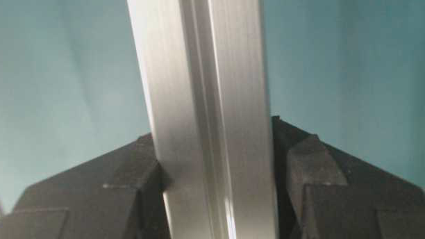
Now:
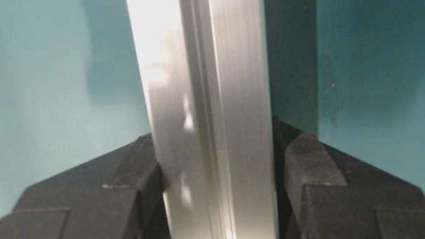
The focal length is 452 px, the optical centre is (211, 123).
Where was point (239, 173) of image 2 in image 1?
moved
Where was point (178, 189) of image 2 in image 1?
moved
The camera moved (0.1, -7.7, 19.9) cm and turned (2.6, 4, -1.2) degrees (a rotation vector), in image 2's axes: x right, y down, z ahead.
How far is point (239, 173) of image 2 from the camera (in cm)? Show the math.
Same point in image 1: it moved, so can't triangulate
Depth by eye ≈ 11.6 cm
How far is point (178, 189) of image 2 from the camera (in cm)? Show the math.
Same point in image 1: it moved, so can't triangulate
Depth by eye ≈ 11.8 cm
